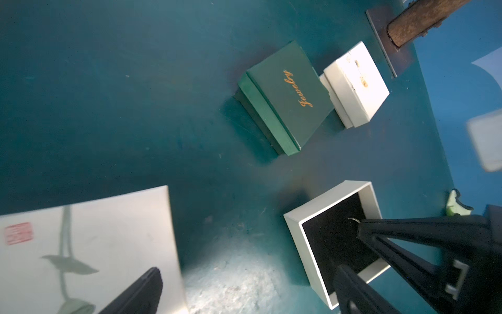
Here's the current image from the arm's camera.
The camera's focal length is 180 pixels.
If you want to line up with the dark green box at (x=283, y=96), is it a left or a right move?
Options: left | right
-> right
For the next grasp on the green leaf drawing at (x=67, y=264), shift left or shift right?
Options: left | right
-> left
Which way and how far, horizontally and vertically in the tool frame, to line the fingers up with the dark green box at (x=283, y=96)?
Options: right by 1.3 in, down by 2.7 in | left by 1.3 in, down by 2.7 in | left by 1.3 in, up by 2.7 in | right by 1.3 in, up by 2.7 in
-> right by 1.3 in, up by 2.7 in
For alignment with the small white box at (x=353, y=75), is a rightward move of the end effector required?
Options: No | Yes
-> Yes
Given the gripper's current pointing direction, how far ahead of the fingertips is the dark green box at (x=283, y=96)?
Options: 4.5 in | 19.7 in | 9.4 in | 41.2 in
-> 4.5 in
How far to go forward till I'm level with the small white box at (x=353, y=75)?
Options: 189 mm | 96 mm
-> 189 mm
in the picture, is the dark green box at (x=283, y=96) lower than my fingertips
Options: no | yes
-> no
